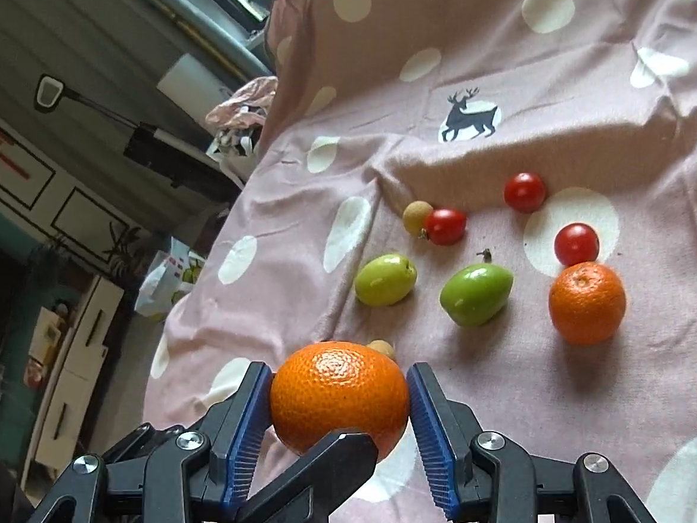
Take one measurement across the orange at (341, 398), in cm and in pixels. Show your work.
Physical size ~ 4.3 cm
Edges: (270, 394), (408, 403)
Apparent size = sqrt((408 - 270)**2 + (403 - 394)**2) = 138 px
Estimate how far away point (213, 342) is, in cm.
39.3
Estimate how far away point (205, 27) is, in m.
0.93
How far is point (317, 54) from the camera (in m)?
0.55
